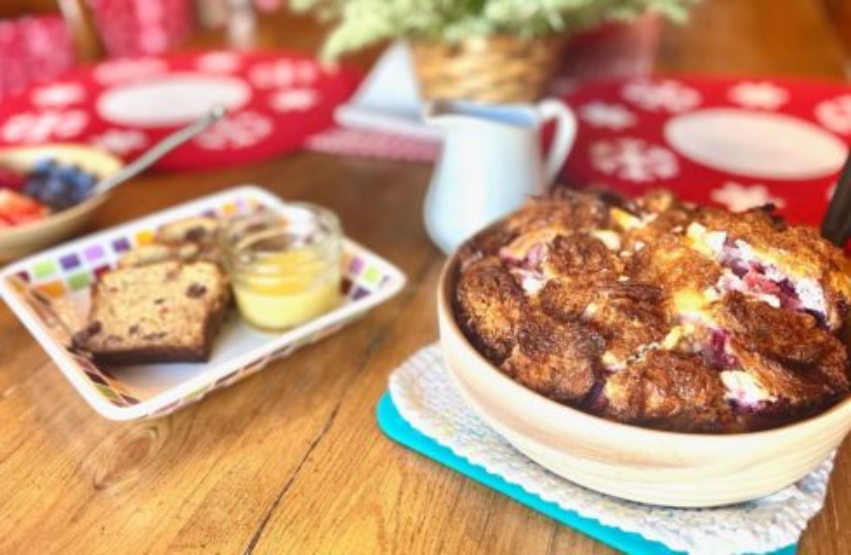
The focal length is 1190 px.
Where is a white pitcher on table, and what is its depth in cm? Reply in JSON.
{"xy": [490, 163], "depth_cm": 80.9}
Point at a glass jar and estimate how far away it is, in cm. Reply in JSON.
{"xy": [283, 264], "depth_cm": 73.9}
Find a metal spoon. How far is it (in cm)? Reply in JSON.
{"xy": [158, 151], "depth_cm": 85.5}
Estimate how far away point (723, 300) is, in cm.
60.5
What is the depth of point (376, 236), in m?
0.863
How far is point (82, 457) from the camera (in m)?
0.657
